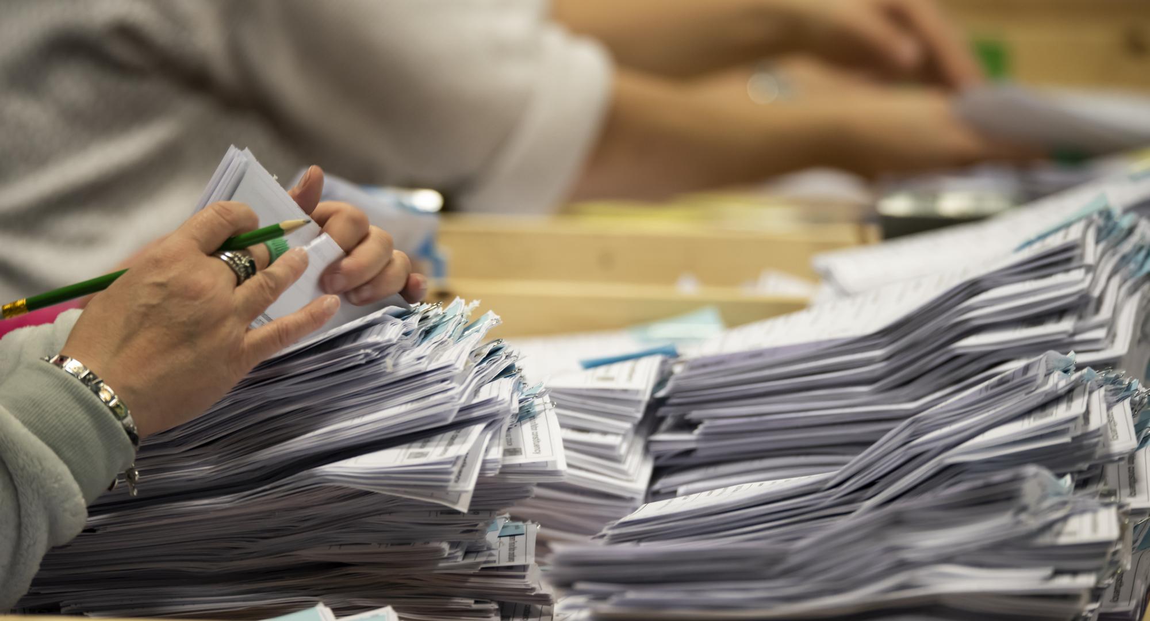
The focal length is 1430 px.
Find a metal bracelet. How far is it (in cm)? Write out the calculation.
Pixel: (108, 401)
Edges: (65, 355), (134, 494)
Apparent span = √((134 - 65)² + (494 - 355)²) = 155 px
Real span ≈ 7.0 cm
Depth = focal length × real span / apparent span = 1430 × 7.0 / 155 = 64.6 cm
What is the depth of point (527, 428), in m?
0.707
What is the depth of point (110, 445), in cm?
64.9
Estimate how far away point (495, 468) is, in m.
0.665
